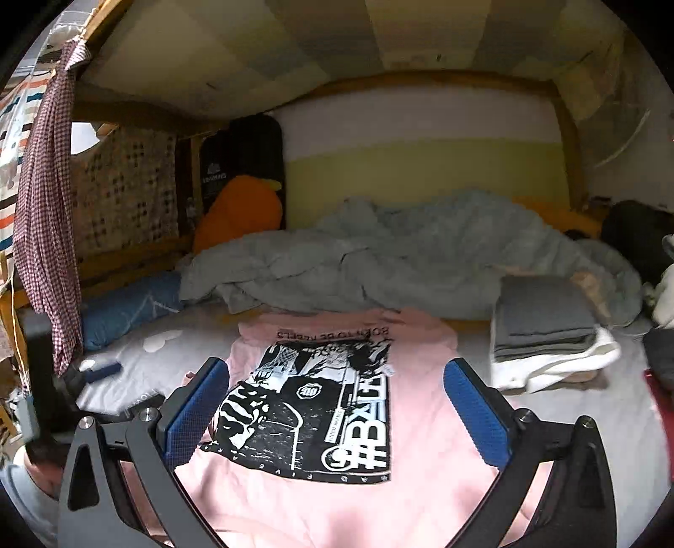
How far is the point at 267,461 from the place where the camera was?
9.29 inches

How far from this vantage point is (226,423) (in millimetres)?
294

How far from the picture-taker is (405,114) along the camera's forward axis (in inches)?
36.71

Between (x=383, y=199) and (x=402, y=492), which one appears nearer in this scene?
(x=402, y=492)

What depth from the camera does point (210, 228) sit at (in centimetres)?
105.4

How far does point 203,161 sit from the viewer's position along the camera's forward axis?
45.87 inches

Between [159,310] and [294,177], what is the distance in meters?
0.824

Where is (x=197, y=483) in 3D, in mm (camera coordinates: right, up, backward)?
(-150, -213, -192)

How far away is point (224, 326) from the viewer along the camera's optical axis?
63.2 cm

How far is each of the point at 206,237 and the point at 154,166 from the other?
1.624ft

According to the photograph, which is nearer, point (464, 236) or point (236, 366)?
point (236, 366)

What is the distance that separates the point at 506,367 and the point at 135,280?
49.64 inches

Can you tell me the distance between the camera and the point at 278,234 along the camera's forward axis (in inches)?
38.33

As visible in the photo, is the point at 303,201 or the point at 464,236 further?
the point at 303,201

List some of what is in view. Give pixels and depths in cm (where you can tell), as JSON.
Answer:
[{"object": "pink T-shirt", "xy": [421, 422], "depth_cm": 27.1}, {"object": "orange pillow", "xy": [240, 211], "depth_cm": 105.5}, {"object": "blue pillow", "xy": [127, 308], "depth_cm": 60.8}, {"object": "hanging checked cloth", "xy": [46, 211]}, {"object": "rumpled grey duvet", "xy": [379, 261], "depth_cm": 68.0}]

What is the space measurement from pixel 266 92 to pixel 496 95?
102.5cm

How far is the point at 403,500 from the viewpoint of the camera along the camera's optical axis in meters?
0.172

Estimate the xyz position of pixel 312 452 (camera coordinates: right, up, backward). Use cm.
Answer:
(-2.6, -18.5, -25.0)
